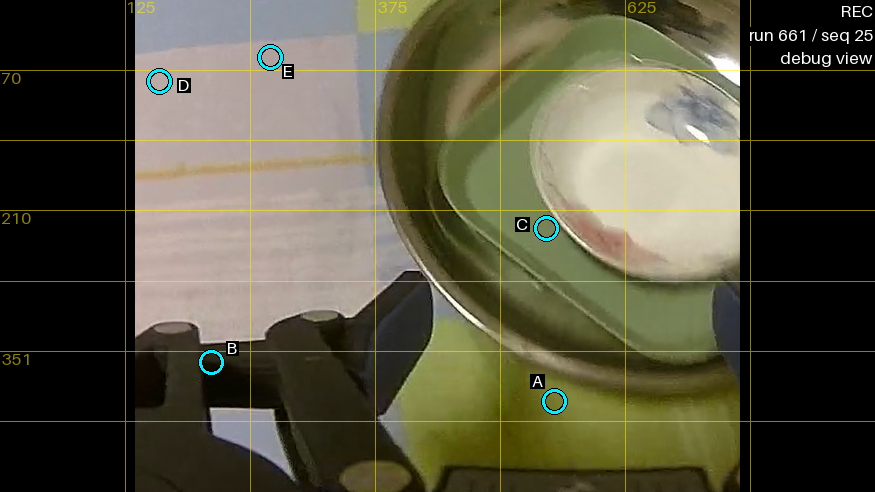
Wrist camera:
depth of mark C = 26.8 centimetres
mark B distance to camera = 9.7 centimetres
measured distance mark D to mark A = 22.7 centimetres
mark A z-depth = 24.2 centimetres
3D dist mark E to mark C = 15.2 centimetres
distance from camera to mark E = 30.5 centimetres
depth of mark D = 29.9 centimetres
